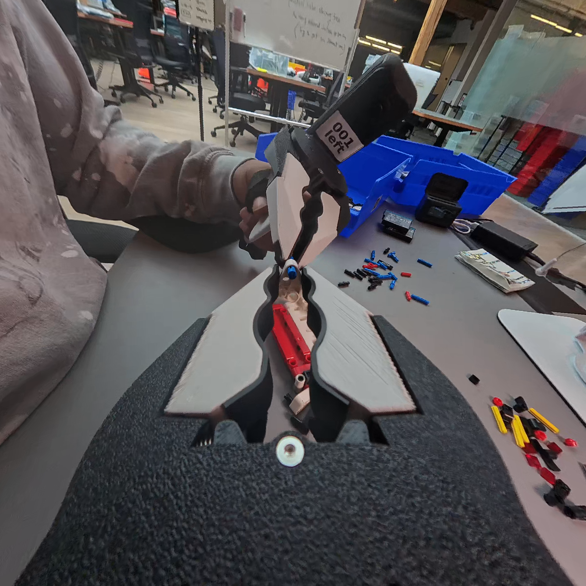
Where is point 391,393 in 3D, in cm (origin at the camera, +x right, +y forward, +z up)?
(2.7, 6.8, -2.8)

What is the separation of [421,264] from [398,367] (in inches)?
15.06

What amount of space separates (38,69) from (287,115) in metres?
2.956

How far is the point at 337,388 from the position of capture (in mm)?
69

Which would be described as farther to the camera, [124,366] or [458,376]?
[458,376]

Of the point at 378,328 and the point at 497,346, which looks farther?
the point at 497,346

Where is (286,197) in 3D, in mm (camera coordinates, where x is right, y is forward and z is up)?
(-4, 162, 63)

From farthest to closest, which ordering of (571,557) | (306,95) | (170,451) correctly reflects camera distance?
(306,95), (571,557), (170,451)

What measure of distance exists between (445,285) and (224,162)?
14.00 inches

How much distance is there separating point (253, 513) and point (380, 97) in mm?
252

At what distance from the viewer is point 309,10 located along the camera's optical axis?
1.733m

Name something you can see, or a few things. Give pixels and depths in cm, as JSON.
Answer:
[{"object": "folded booklet", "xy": [494, 269], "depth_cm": 42.1}, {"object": "blue pin", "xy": [291, 272], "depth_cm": 13.3}]

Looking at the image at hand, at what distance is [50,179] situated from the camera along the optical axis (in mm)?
221

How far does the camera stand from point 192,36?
3.845 m

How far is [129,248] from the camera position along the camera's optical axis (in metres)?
0.297

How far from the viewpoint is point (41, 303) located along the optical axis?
0.549ft

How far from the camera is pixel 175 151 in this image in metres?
0.295

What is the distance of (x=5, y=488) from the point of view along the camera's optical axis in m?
0.135
